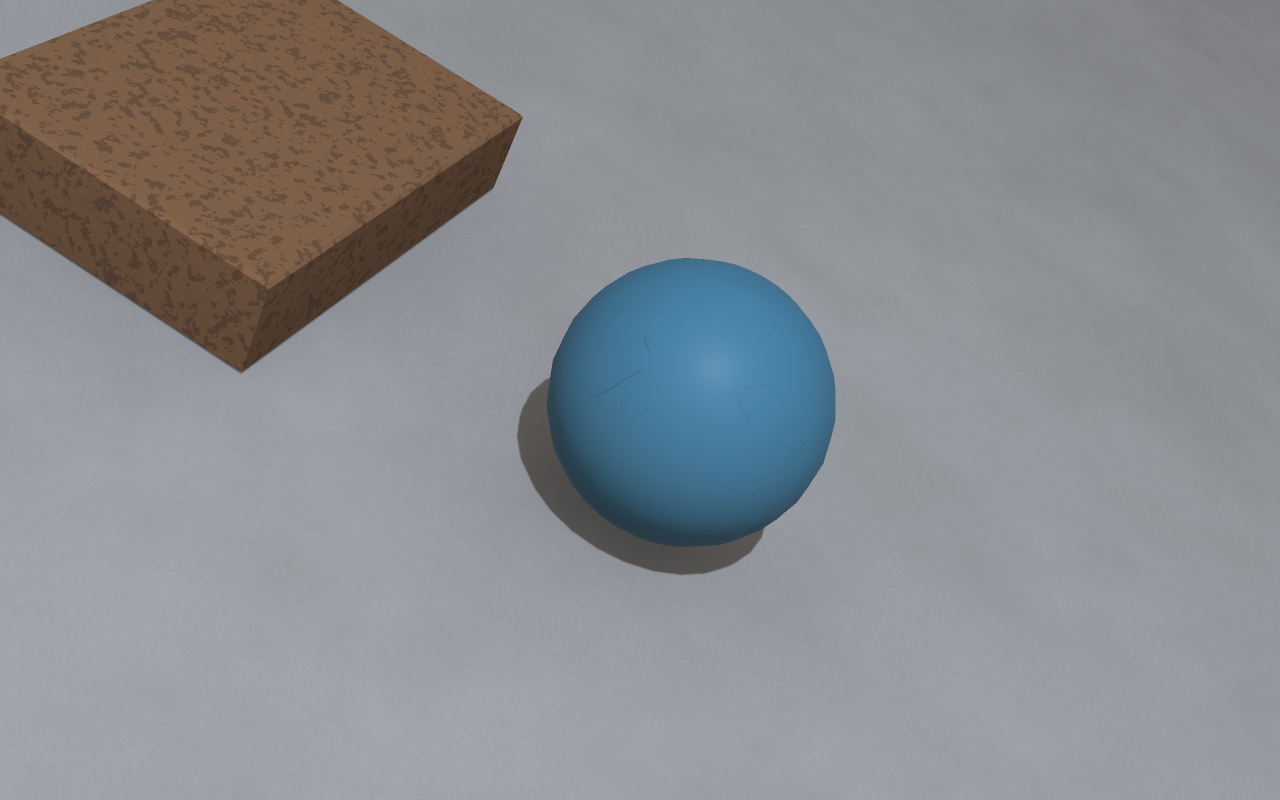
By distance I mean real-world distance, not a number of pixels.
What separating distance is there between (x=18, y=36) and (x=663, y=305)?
177mm

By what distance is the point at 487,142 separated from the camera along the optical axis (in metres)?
0.369

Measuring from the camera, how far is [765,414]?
0.288 metres

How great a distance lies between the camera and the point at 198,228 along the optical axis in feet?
0.990

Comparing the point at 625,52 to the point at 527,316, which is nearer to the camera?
the point at 527,316

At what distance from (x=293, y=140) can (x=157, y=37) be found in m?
0.040

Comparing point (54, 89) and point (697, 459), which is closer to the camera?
point (697, 459)

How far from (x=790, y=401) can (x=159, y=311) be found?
12.5cm

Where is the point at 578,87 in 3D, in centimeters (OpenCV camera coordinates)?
(-1.8, -8.9, 45.4)

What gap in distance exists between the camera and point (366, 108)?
35.7cm

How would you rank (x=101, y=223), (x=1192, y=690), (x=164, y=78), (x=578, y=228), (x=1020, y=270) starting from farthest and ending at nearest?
(x=1020, y=270) > (x=578, y=228) > (x=1192, y=690) > (x=164, y=78) > (x=101, y=223)

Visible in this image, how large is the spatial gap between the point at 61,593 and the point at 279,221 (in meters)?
0.090

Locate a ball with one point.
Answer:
(691,402)

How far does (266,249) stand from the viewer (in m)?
0.305

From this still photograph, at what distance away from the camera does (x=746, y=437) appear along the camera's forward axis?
287mm

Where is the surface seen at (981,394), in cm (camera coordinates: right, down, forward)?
(9.0, -0.1, 41.7)

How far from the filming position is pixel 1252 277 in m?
0.546

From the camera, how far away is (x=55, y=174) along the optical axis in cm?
30.6
